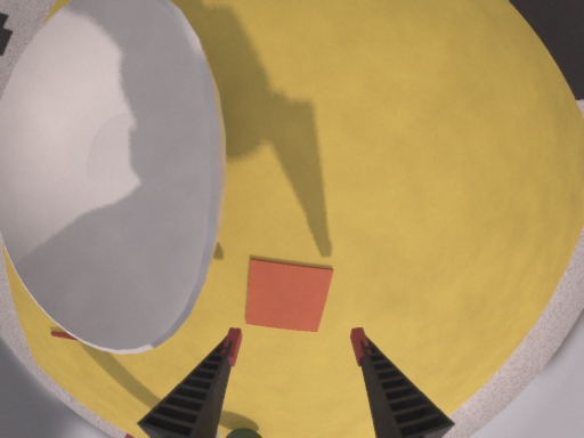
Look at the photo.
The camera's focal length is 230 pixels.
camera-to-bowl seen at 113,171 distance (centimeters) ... 13.0
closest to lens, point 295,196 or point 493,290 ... point 295,196
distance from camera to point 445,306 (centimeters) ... 16.6
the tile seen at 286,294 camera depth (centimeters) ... 15.5
